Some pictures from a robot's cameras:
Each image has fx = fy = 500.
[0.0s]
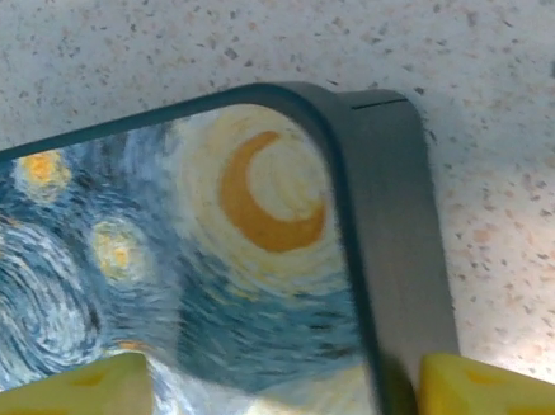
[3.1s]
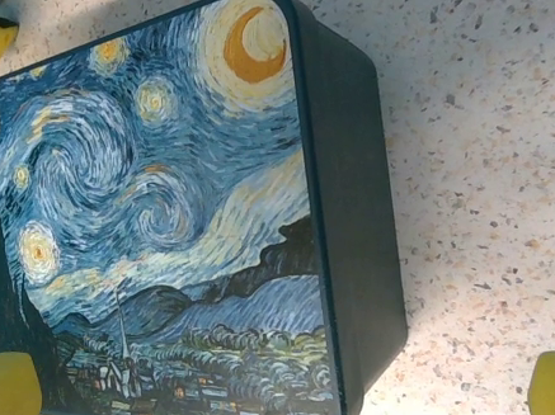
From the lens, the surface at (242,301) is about 14.0 cm away.
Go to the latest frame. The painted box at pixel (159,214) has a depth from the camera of 15.1 cm.
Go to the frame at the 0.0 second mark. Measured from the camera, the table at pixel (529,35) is 12.8 cm away.
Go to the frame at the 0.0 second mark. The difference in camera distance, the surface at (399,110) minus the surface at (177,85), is -5.3 cm.
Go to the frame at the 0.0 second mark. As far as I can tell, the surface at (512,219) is 13.8 cm from the camera.
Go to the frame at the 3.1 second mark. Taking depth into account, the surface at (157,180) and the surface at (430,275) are 10.7 cm apart.
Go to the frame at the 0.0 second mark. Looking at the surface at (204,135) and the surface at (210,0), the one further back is the surface at (210,0).
